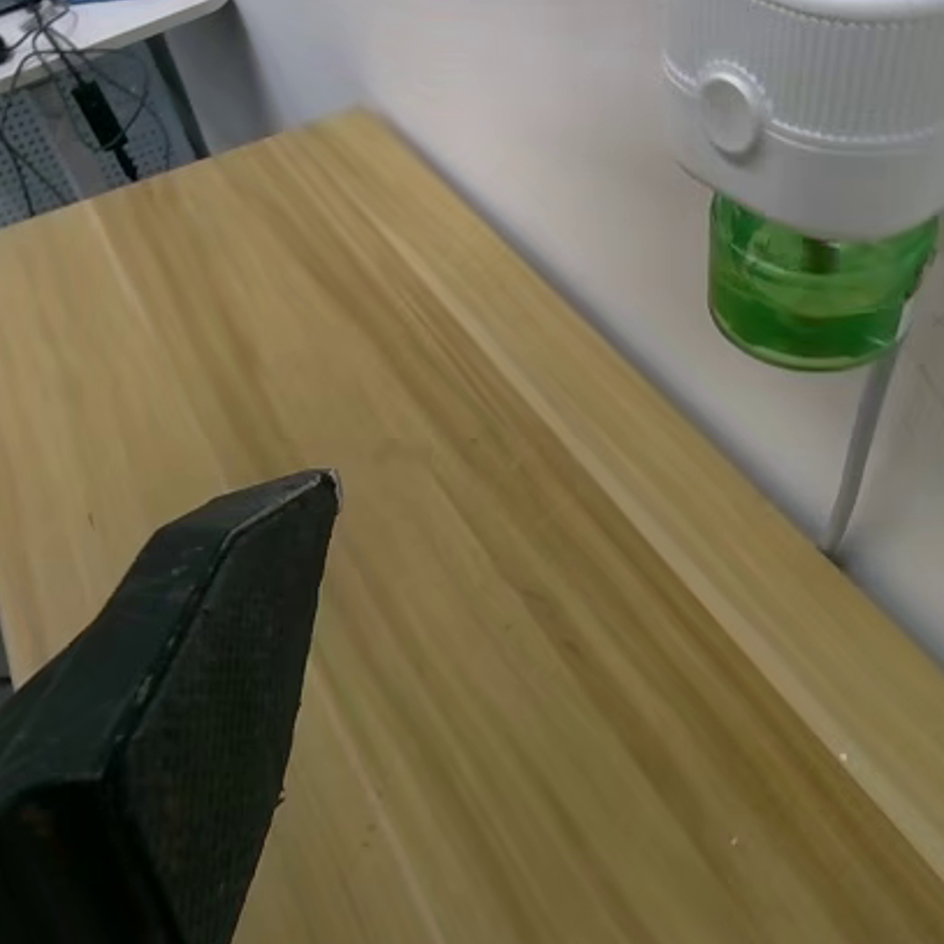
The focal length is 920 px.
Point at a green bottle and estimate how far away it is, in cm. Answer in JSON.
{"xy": [794, 330], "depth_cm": 18.5}
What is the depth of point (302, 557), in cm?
9.0
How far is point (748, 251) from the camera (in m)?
0.173
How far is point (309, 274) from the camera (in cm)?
51.6
